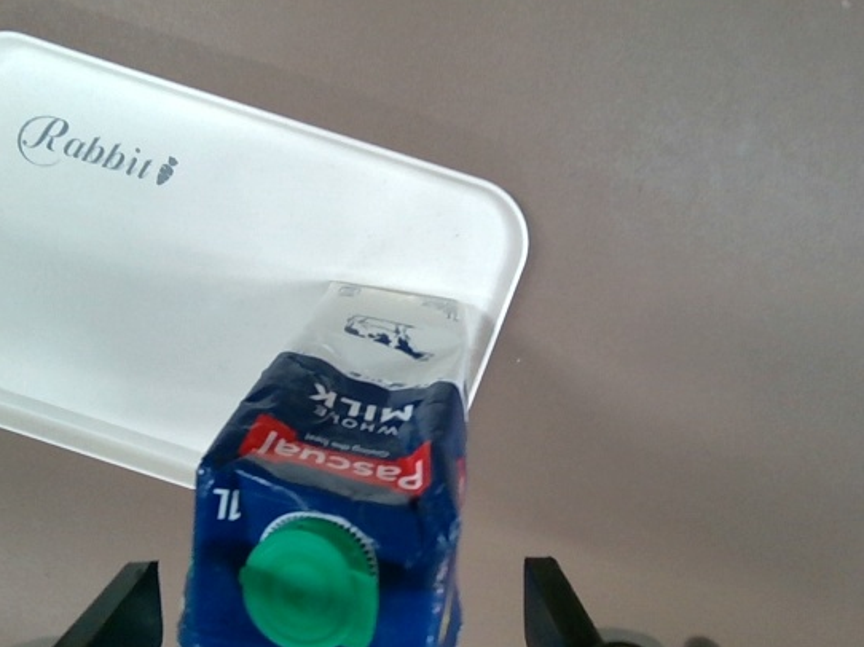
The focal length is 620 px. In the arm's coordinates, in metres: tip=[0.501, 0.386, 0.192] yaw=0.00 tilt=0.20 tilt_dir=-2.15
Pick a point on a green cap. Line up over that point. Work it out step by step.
Green cap: pixel (306, 593)
Spot straight below the gripper: (342, 569)
Offset right in the image ≈ -0.003 m
Offset up in the image ≈ 0.012 m, after correcting for the viewing angle (in raw pixels, the point is below the landing spot)
Image right, in the arm's axes = (cos(yaw), sin(yaw)) = (cos(0.00), sin(0.00)) = (1.000, 0.000)
Image up, in the arm's axes = (-sin(yaw), cos(yaw)) = (0.000, 1.000)
Move = offset right · image right + offset up · image up = -0.003 · (1.000, 0.000) + 0.012 · (0.000, 1.000) = (-0.003, 0.012) m
Target = tip + move = (0.501, 0.386) + (-0.003, 0.012) = (0.498, 0.398) m
Length of the move = √((-0.003)² + 0.012²) = 0.012 m
Lined up to begin with (within 0.02 m)? 0.012 < 0.02, so yes
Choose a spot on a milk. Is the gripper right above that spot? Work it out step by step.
Milk: pixel (330, 518)
Spot straight below the gripper: (342, 569)
Offset right in the image ≈ 0.001 m
Offset up in the image ≈ 0.026 m
Image right, in the arm's axes = (cos(yaw), sin(yaw)) = (cos(0.00), sin(0.00)) = (1.000, 0.000)
Image up, in the arm's axes = (-sin(yaw), cos(yaw)) = (0.000, 1.000)
Move = offset right · image right + offset up · image up = 0.001 · (1.000, 0.000) + 0.026 · (0.000, 1.000) = (0.001, 0.026) m
Target = tip + move = (0.501, 0.386) + (0.001, 0.026) = (0.502, 0.412) m
Length of the move = √(0.001² + 0.026²) = 0.026 m
Lined up (within 0.02 m)? 0.026 ≥ 0.02, so no
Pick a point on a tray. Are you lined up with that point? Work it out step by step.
Tray: pixel (219, 278)
Spot straight below the gripper: (342, 569)
Offset right in the image ≈ -0.097 m
Offset up in the image ≈ 0.046 m
Image right, in the arm's axes = (cos(yaw), sin(yaw)) = (cos(0.00), sin(0.00)) = (1.000, 0.000)
Image up, in the arm's axes = (-sin(yaw), cos(yaw)) = (0.000, 1.000)
Move = offset right · image right + offset up · image up = -0.097 · (1.000, 0.000) + 0.046 · (0.000, 1.000) = (-0.097, 0.046) m
Target = tip + move = (0.501, 0.386) + (-0.097, 0.046) = (0.404, 0.432) m
Length of the move = √((-0.097)² + 0.046²) = 0.107 m
Lined up (within 0.02 m)? 0.107 ≥ 0.02, so no
